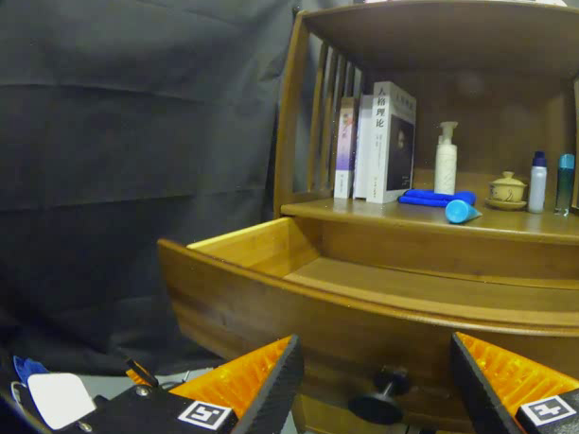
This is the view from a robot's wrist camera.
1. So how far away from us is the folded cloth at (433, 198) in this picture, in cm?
around 53.5 centimeters
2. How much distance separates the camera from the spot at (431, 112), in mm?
around 644 millimeters
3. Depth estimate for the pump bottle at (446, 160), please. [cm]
around 55.4 centimeters
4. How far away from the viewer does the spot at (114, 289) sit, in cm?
around 82.1 centimeters
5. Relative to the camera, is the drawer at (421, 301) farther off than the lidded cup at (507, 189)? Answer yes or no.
no
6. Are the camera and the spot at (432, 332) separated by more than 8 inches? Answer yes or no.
no
